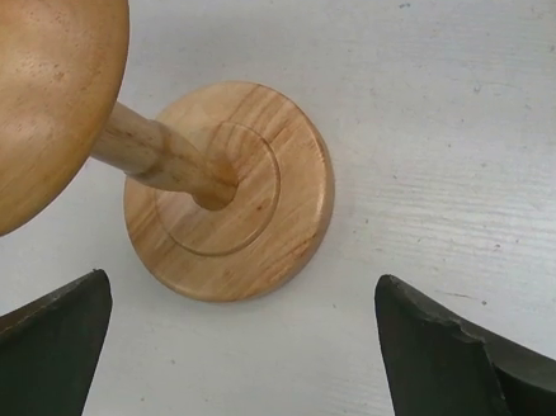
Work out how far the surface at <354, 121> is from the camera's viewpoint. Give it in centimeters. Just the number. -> 33.8
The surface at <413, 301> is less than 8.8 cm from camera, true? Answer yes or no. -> No.
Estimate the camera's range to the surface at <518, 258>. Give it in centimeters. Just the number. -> 29.2
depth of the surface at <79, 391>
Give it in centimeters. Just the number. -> 12.3
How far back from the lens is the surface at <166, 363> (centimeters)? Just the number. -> 35.3
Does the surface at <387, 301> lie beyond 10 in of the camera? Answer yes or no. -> No.
